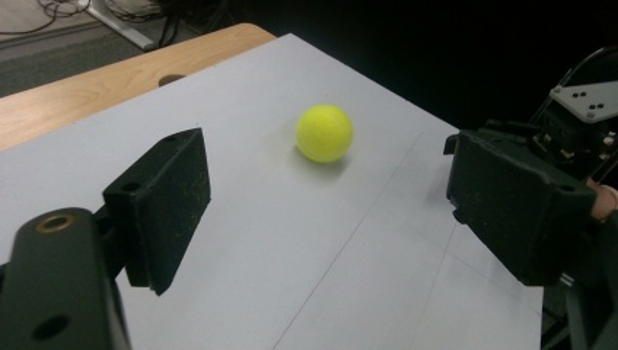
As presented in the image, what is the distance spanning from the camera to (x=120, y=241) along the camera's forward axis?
0.071m

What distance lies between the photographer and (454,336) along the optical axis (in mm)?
282

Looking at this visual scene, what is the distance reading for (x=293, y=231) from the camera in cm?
31.3

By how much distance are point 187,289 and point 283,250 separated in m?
0.089

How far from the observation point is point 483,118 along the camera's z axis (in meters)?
0.981

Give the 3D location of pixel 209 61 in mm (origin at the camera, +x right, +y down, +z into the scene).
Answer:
(-160, -182, 507)

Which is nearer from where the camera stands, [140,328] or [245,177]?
[140,328]

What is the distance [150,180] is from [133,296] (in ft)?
0.689

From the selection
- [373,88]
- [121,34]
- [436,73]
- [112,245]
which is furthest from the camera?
[121,34]

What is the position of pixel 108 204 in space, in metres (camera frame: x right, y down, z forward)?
(-0.044, 0.007, 0.069)

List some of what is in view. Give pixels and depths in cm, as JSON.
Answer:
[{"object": "ball", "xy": [325, 133], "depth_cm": 34.1}]

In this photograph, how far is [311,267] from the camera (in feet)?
0.956

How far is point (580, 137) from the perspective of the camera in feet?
0.993

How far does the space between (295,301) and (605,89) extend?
35.8cm

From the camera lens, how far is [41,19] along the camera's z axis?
1568mm

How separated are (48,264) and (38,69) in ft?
5.719

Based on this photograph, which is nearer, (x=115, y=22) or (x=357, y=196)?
(x=357, y=196)

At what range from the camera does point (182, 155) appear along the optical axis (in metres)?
0.087
